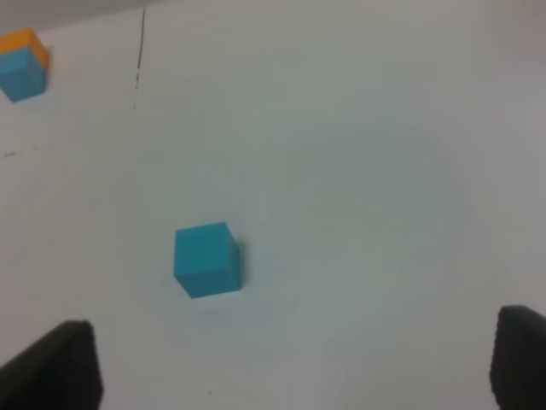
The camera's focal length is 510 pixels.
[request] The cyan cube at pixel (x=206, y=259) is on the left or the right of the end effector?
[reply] left
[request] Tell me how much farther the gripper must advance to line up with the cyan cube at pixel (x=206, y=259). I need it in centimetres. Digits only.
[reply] 24.7
